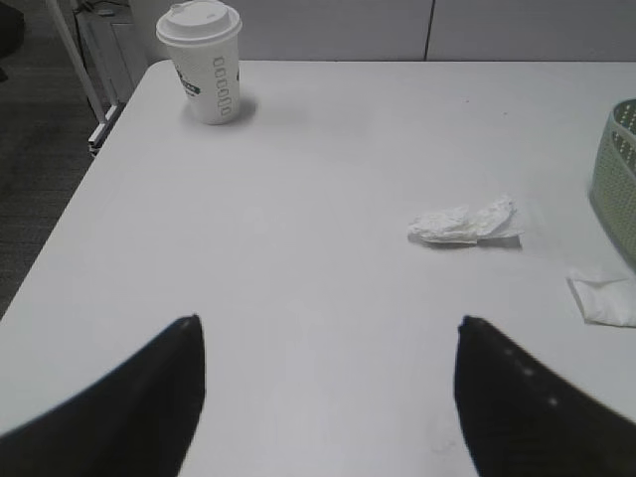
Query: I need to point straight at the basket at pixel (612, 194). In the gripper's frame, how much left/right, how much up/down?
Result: Right: 25.9 cm, down: 5.7 cm.
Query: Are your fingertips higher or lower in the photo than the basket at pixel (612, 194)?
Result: Lower.
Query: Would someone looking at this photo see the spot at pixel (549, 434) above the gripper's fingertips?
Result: No.
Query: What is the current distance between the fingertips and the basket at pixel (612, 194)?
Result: 42.0 cm.
